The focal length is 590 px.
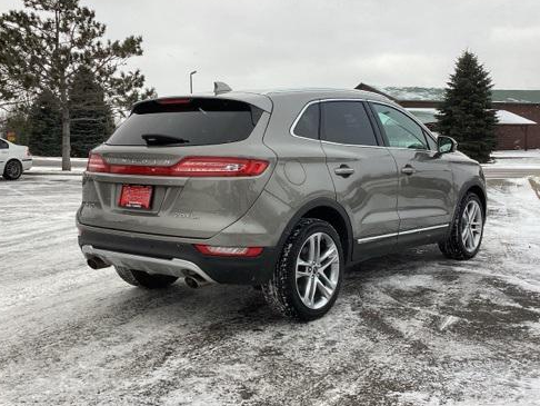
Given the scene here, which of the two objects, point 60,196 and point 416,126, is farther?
point 60,196

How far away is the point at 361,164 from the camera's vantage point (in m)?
4.83

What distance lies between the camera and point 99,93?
27909mm

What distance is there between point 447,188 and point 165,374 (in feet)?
12.3

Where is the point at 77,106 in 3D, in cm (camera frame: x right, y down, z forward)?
(-907, -455, 2825)

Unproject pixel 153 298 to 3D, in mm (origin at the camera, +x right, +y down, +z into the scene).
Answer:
(-996, 821, 5142)

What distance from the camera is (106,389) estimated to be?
10.7 ft

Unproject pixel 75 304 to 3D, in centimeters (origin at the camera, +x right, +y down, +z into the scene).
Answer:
(-164, 85, 506)

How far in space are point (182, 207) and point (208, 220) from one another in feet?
0.67

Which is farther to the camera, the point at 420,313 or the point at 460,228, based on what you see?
the point at 460,228

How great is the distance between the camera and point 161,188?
4.05 m

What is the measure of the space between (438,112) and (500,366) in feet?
134

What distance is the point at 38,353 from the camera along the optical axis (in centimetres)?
387

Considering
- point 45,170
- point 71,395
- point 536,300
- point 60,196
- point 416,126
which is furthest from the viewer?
point 45,170

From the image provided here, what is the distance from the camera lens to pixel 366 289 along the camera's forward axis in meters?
5.30

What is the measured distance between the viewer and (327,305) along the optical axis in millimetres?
4504

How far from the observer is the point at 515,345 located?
3.85 m

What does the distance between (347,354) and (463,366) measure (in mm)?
705

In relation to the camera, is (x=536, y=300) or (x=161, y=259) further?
(x=536, y=300)

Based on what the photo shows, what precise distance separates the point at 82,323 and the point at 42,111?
1945 inches

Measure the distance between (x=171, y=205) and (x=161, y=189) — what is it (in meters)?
0.14

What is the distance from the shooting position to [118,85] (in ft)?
92.4

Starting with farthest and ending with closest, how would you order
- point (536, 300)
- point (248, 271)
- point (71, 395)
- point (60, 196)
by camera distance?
point (60, 196) → point (536, 300) → point (248, 271) → point (71, 395)
